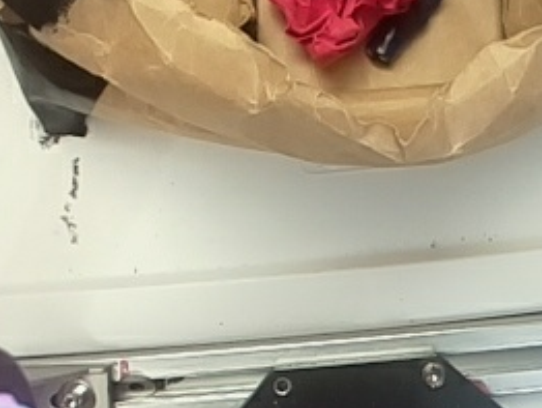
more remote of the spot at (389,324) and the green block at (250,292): Green block not visible.
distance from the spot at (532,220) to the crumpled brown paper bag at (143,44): 18.5 cm.
